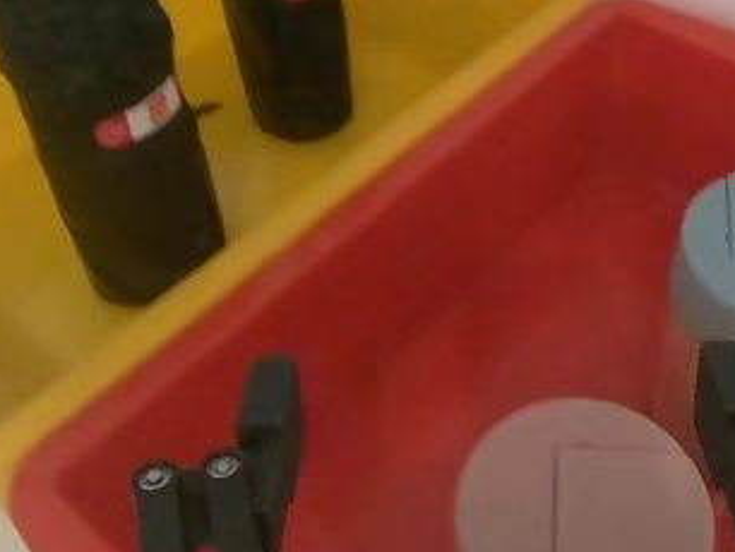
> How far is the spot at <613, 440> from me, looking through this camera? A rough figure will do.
about 19 cm
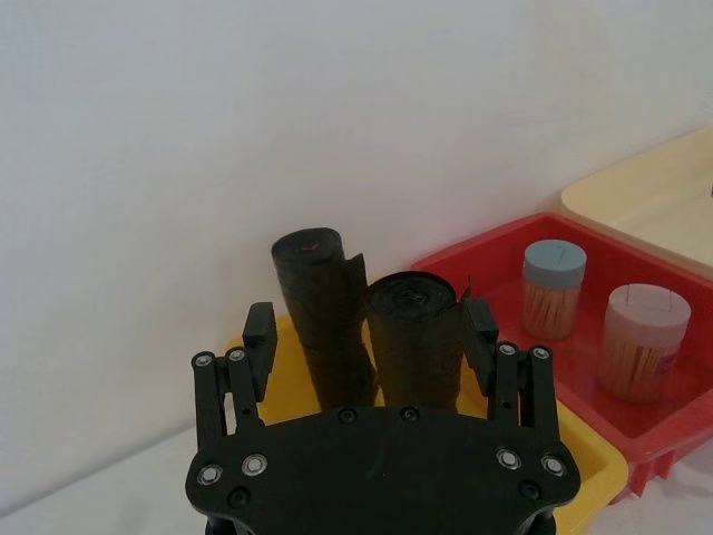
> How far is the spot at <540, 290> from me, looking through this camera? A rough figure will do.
about 38 cm
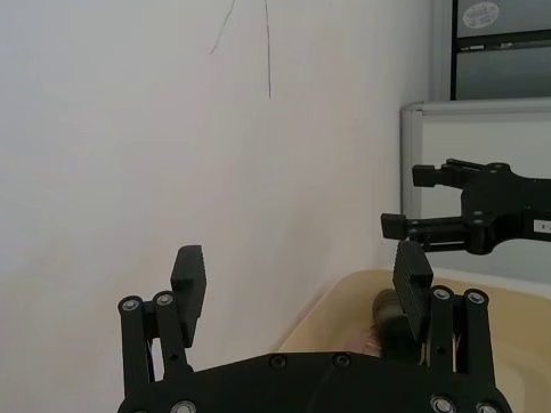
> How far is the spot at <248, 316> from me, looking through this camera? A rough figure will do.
about 39 cm
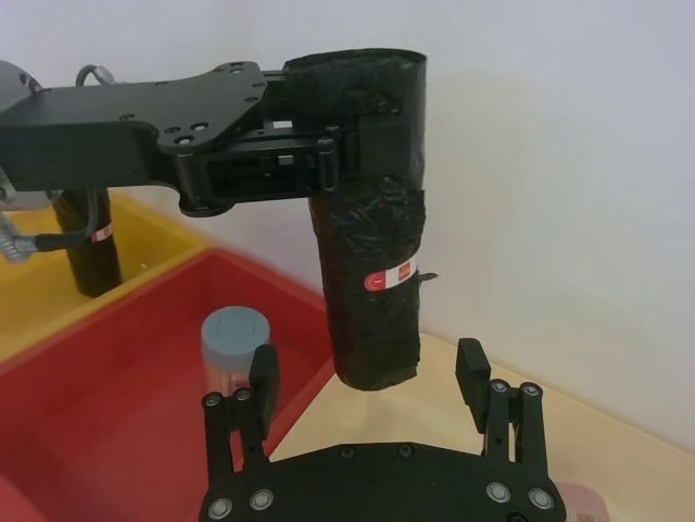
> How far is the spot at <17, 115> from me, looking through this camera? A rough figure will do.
about 14 cm
